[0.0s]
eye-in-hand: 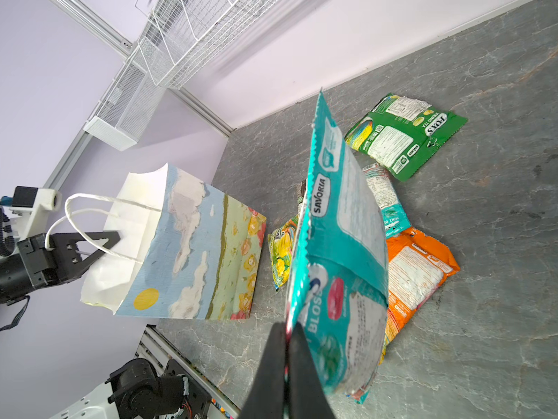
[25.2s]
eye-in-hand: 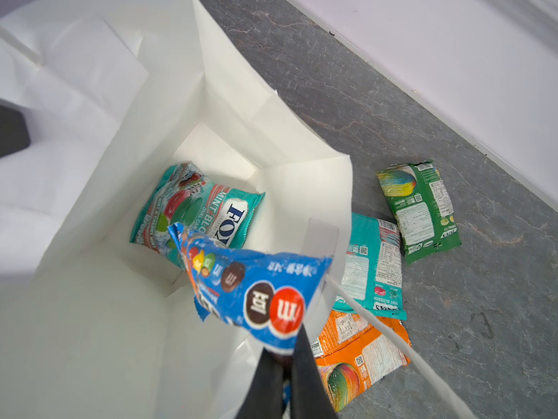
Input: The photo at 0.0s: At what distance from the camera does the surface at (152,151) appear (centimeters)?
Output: About 80.1 cm
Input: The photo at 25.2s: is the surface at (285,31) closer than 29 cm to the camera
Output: No
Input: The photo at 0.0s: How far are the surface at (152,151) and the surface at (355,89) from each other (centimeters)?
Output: About 66.3 cm
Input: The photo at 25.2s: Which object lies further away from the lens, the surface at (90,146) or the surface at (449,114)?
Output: The surface at (449,114)
